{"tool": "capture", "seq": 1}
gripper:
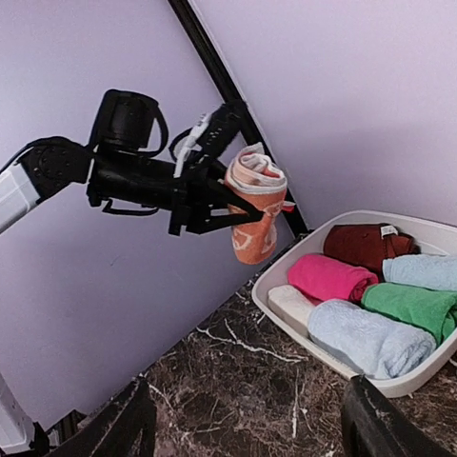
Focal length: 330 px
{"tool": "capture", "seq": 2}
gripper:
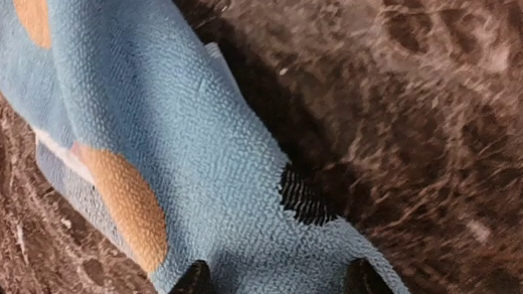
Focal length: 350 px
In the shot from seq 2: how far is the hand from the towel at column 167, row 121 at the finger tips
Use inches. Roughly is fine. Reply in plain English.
About 2 inches from the towel at column 167, row 121.
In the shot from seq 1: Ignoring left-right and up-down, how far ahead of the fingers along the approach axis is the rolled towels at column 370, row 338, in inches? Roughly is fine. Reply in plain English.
It's 8 inches.
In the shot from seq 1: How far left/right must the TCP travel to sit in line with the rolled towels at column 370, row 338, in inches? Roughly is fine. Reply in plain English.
Best guess: 6 inches to the right.
